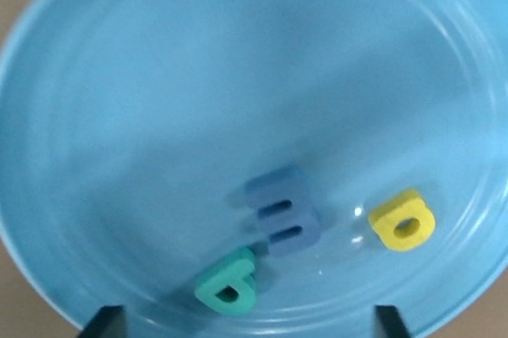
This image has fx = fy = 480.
In the camera picture, the jaws need to travel toward the blue plate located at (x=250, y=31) by going up.
